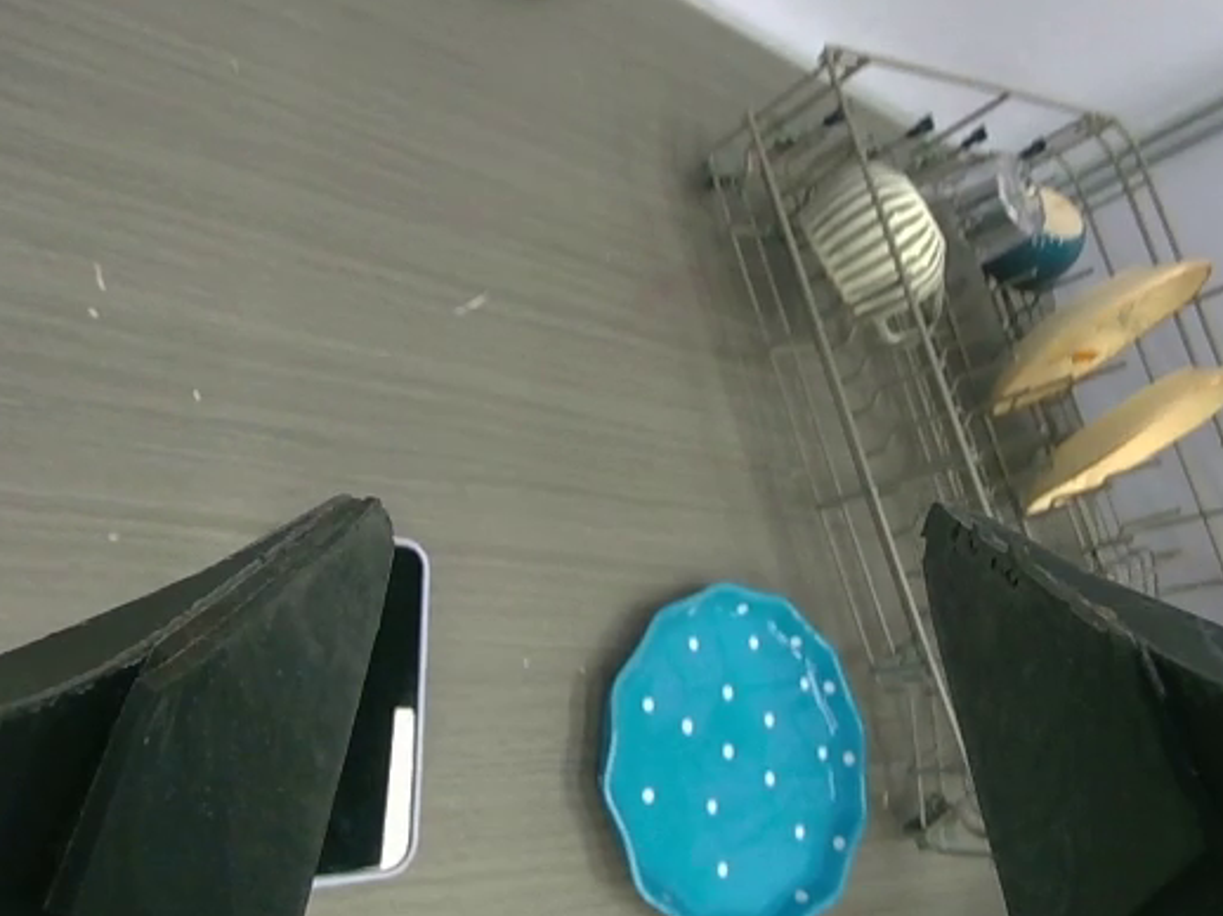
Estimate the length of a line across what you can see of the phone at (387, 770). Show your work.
True size: about 12.6 cm
Edge pixels: (361, 882), (429, 597)
Size in the image = sqrt((429 - 361)^2 + (882 - 597)^2) = 293 px
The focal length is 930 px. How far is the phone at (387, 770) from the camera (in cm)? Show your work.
Distance from the camera = focal length * true size / size in the image = 930 * 12.6 / 293 = 40.0 cm
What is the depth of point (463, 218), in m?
0.548
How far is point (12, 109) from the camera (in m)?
0.413
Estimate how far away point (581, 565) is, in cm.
52.5
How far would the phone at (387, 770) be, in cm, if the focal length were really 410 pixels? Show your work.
Distance from the camera = focal length * true size / size in the image = 410 * 12.6 / 293 = 17.6 cm
